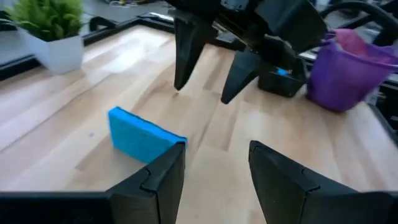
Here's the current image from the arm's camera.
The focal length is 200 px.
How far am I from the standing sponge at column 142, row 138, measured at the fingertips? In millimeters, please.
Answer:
153 millimeters
